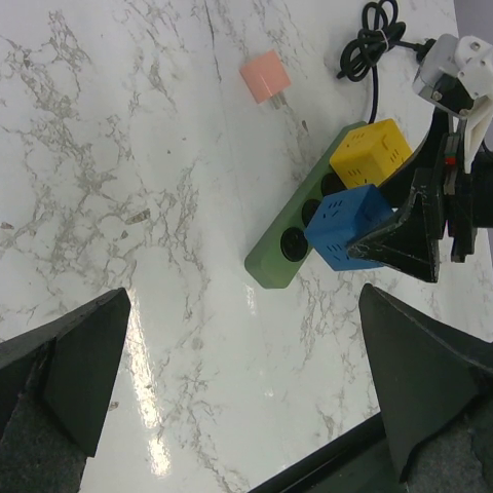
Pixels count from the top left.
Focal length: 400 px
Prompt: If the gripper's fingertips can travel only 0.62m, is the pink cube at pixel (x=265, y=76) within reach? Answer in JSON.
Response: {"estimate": true}

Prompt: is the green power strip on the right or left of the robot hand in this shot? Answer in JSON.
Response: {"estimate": "right"}

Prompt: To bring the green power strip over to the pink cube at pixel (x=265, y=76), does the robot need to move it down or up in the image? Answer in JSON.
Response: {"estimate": "up"}

